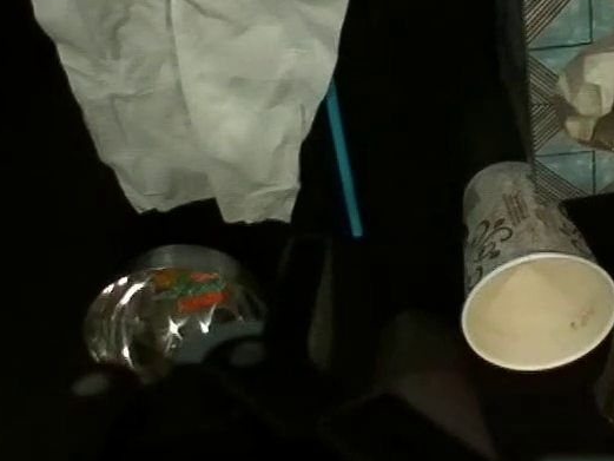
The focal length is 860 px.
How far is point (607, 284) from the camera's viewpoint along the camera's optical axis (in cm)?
46.6

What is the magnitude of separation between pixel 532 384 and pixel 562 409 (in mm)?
40

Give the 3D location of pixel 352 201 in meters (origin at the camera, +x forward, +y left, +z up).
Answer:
(0.572, -0.031, 0.020)

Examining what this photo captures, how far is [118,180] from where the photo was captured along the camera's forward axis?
1.859 ft

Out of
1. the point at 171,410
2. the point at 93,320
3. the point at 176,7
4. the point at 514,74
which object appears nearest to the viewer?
the point at 171,410

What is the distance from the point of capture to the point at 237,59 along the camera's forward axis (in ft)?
1.64

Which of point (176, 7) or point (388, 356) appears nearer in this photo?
point (176, 7)

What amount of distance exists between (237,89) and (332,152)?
0.08 meters

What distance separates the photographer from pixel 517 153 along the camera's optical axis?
546 millimetres

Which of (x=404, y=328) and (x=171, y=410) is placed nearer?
(x=171, y=410)

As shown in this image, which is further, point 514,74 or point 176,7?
point 176,7

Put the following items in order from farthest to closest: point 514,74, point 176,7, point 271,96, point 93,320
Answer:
point 93,320
point 271,96
point 176,7
point 514,74

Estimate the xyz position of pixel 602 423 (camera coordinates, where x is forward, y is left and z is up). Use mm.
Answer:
(693, -241, -158)

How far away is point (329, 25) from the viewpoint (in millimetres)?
477

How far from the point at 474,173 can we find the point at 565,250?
0.365ft

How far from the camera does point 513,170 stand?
0.54 meters

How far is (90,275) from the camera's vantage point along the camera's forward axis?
2.025 feet

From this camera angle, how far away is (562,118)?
0.39 m

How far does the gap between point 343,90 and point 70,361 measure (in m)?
0.30

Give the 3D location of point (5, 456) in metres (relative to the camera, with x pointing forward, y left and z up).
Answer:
(0.099, 0.032, -0.024)

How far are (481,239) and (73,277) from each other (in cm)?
28.9

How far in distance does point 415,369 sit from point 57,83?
0.945 ft

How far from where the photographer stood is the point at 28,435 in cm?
10.3
